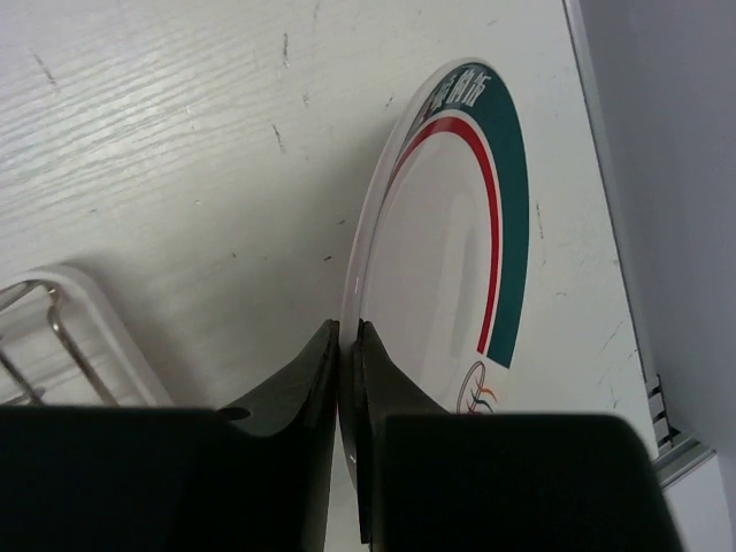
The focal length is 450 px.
Q1. distance camera the table at (173, 138)
A: 22 cm
B: 11 cm
C: 44 cm
D: 89 cm
A1. A

Q2. distance camera the white plate at (443, 253)
A: 46 cm
B: 24 cm
A2. B

Q3. distance camera the spot at pixel (113, 423)
A: 3 cm
B: 2 cm
A3. A

Q4. distance camera the spot at pixel (244, 239)
A: 43 cm
B: 78 cm
C: 24 cm
A4. C

Q5. distance camera the spot at pixel (285, 51)
A: 11 cm
B: 22 cm
A5. B

Q6. distance camera the spot at pixel (124, 351)
A: 12 cm
B: 23 cm
C: 3 cm
D: 6 cm
A6. B

Q7. Depth estimate for the spot at pixel (336, 139), please.
A: 24 cm
B: 93 cm
C: 47 cm
A7. A

Q8. the spot at pixel (120, 229) further than 10 cm from cam
A: No
B: Yes
A8. B

